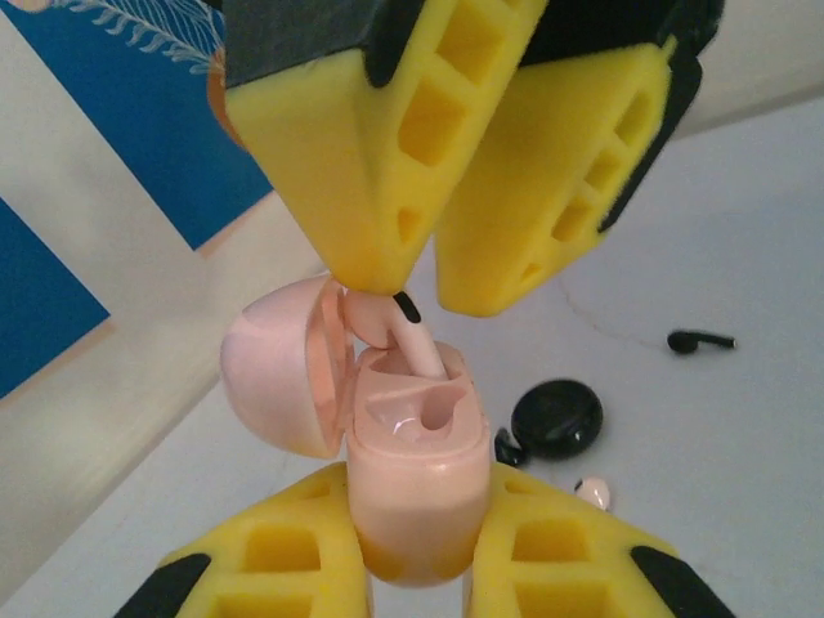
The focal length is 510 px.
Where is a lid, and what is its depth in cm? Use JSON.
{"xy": [287, 353], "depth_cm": 7.1}
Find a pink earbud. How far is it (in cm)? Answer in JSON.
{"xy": [384, 322], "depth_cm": 8.7}
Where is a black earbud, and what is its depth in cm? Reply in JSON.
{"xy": [683, 341], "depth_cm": 27.9}
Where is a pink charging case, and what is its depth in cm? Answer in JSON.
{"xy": [419, 451], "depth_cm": 6.5}
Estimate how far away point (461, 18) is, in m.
0.065
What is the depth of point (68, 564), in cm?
41.9
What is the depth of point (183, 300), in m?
0.605
